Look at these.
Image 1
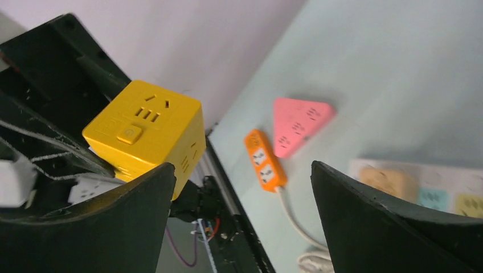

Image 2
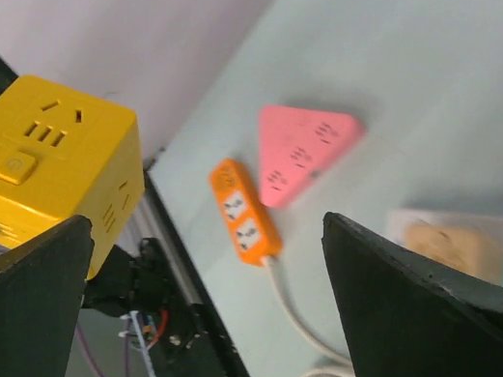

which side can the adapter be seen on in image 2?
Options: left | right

left

